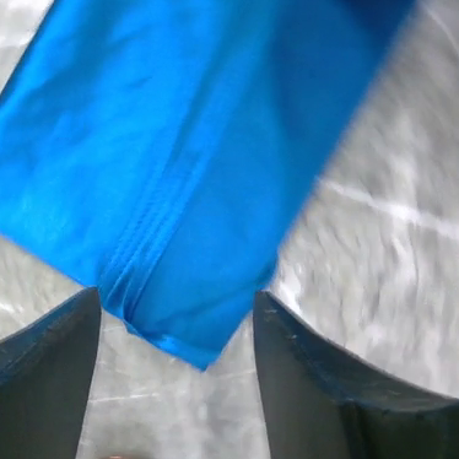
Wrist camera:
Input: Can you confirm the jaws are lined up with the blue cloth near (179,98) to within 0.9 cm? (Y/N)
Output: N.
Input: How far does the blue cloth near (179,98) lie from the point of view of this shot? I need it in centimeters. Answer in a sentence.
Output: Relative to the camera, the blue cloth near (179,98) sits at a depth of 25.5 cm.
